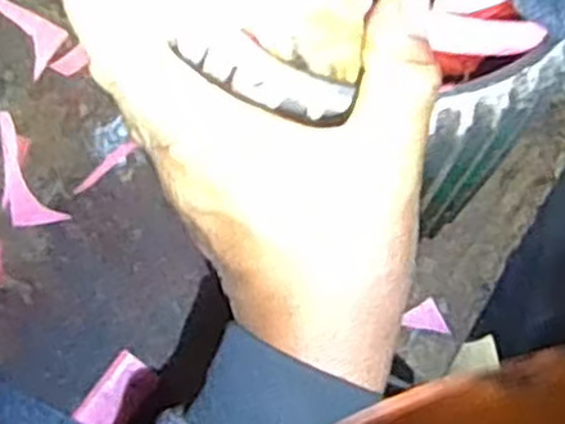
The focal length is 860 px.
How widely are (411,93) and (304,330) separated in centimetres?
8.4

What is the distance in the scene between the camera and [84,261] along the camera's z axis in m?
0.53

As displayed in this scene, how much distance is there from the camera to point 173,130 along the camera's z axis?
0.27 metres

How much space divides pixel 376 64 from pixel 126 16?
0.08 m

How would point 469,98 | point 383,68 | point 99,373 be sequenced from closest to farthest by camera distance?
point 383,68, point 469,98, point 99,373

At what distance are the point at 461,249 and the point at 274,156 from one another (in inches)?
10.89

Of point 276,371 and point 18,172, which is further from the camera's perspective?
point 18,172

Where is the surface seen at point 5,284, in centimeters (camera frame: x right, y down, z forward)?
(-16.8, 4.4, 52.0)

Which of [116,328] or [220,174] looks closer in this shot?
[220,174]

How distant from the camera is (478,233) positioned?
0.53 metres

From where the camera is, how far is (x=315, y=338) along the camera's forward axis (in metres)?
0.28

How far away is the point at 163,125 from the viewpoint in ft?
0.89

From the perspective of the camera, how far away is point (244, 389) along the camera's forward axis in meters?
0.29

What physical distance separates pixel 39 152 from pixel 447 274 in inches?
10.44

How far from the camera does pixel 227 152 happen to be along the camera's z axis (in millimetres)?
275

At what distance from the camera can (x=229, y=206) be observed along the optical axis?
27.5cm

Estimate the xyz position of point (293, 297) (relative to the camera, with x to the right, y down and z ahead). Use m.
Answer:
(0.004, 0.028, 0.281)

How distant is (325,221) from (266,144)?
0.03m

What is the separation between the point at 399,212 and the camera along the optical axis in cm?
27.6

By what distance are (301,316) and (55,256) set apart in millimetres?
285

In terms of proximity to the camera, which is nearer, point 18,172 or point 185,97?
point 185,97

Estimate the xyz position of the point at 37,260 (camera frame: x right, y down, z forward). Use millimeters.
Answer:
(-150, 29, 525)

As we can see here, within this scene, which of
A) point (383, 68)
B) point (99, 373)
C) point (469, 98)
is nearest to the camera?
point (383, 68)
